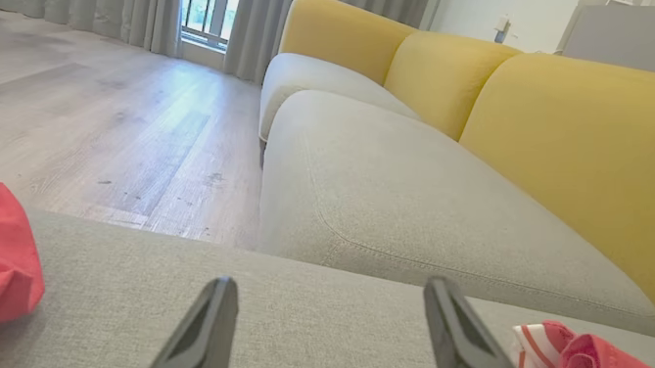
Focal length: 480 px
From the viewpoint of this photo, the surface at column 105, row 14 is 133.3 inches away.
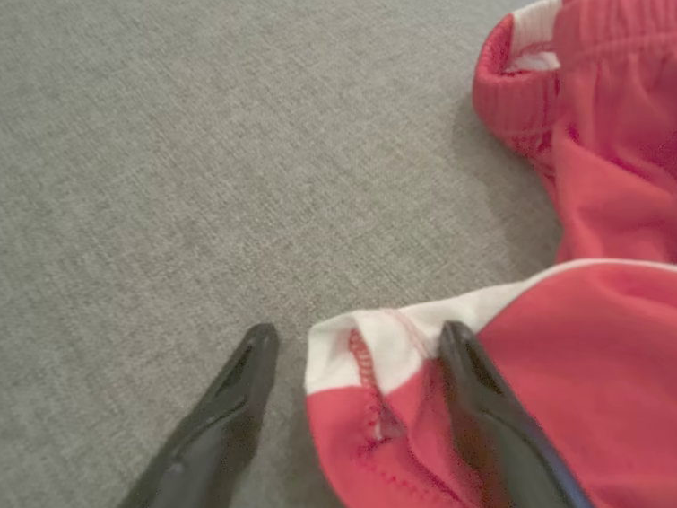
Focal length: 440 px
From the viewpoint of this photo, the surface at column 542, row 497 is 2.3 inches away.
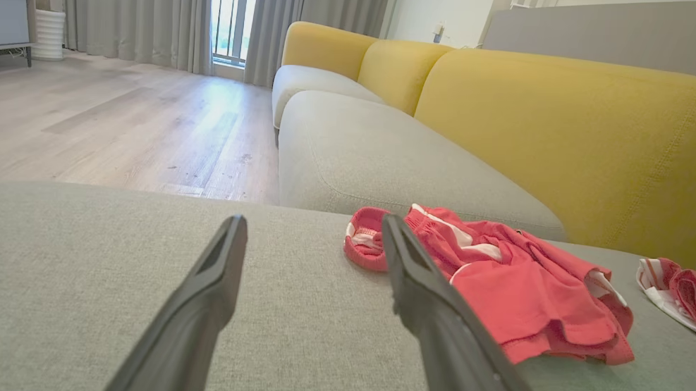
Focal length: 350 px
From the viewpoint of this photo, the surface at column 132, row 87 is 89.1 inches away.
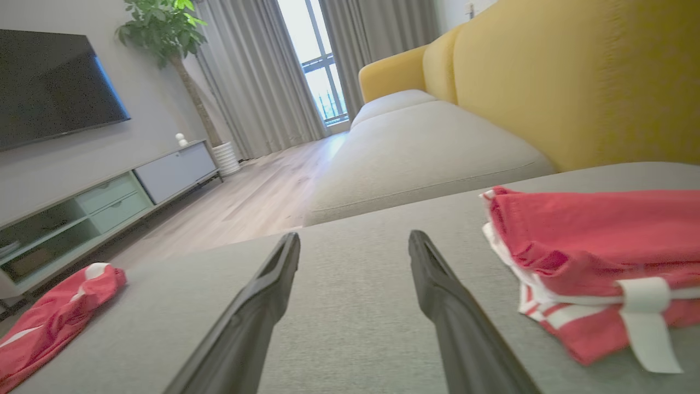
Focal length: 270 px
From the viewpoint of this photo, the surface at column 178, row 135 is 110.2 inches away.
